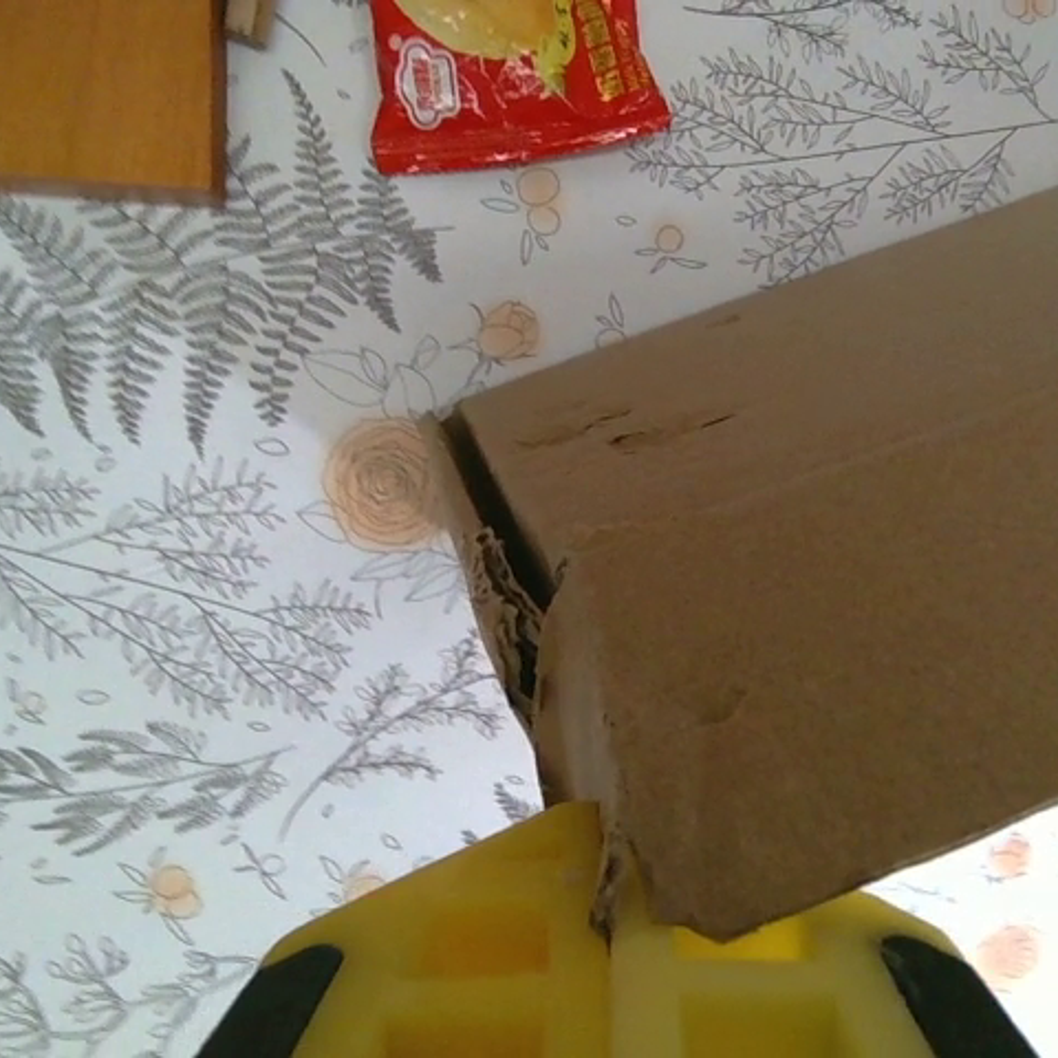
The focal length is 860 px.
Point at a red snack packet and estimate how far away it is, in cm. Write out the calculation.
Position in the image: (492, 82)
Edges: (381, 87), (652, 83)
Size in the image = √((652 − 381)² + (87 − 83)²) = 271 px
Actual size ≈ 7.7 cm
Distance = focal length × actual size / size in the image = 860 × 7.7 / 271 = 24.4 cm
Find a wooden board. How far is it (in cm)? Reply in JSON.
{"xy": [71, 98], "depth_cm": 21.9}
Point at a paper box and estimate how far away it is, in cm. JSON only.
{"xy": [900, 545], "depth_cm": 10.8}
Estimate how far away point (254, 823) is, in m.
0.261
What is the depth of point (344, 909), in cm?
6.8
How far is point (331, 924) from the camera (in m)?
0.067
